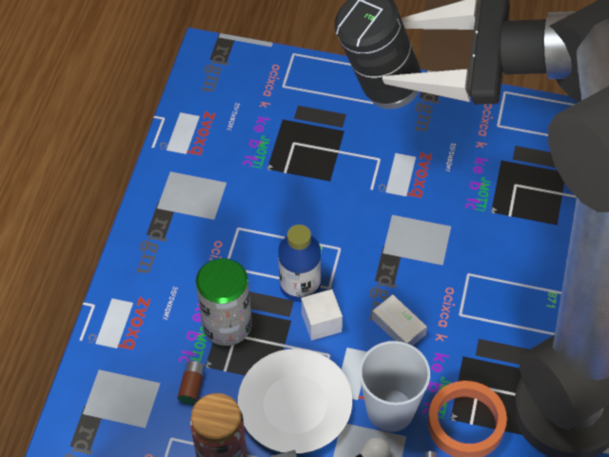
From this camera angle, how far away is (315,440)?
1638mm

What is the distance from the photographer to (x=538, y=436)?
1617mm

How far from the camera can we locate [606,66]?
1.332m

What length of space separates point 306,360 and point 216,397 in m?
0.181

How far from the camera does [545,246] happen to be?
5.926 ft

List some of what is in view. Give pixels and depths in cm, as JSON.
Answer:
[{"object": "battery", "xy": [191, 382], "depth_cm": 166.9}]

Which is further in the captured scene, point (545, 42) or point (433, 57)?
point (433, 57)

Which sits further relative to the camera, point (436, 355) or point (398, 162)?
point (398, 162)

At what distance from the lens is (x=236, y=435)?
1550 mm

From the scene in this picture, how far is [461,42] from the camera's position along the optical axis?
2666mm

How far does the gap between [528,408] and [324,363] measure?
0.267 m

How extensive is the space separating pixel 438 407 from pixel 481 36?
46.4 centimetres

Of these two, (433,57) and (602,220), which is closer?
(602,220)

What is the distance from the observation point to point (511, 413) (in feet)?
5.480

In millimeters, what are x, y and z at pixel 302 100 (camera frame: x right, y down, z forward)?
(-4, -191, 1948)

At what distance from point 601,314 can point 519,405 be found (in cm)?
27.3

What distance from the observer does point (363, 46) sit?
155.4 cm

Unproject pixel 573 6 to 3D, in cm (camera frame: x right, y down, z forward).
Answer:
(61.3, -50.6, 298.0)
